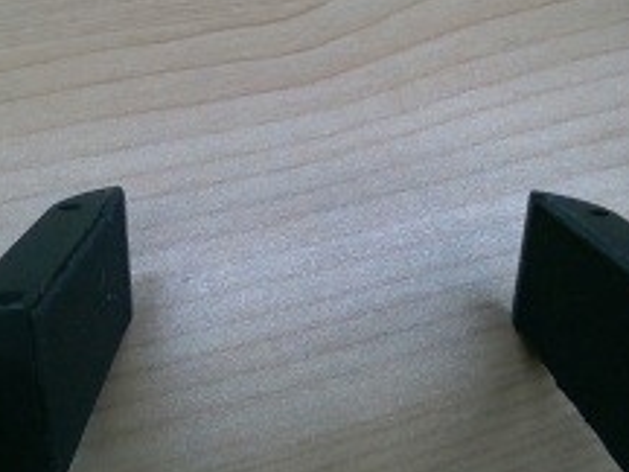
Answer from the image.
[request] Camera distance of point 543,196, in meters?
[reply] 0.093 meters
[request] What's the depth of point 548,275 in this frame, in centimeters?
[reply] 9.0 centimeters
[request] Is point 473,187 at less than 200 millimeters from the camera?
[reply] yes
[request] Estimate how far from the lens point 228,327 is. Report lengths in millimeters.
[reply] 111 millimeters
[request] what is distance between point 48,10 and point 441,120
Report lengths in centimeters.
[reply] 9.2 centimeters
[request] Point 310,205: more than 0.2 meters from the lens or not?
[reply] no
